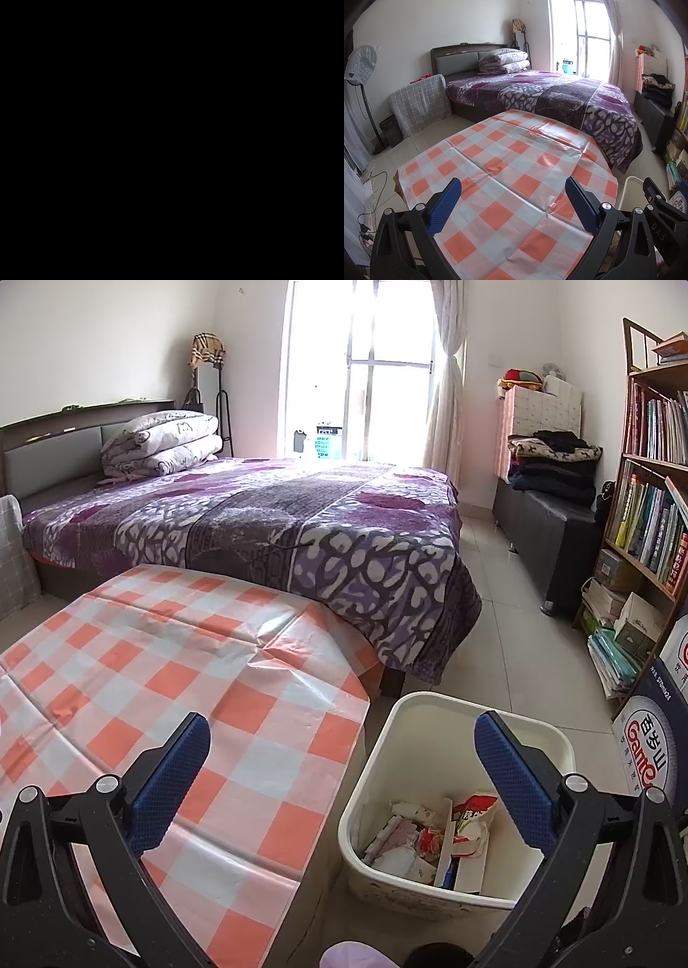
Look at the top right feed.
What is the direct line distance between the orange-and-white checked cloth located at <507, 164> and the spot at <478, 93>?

Around 77.0 cm

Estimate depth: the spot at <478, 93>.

Around 96.1 cm

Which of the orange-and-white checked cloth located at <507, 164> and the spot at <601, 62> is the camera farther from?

The spot at <601, 62>

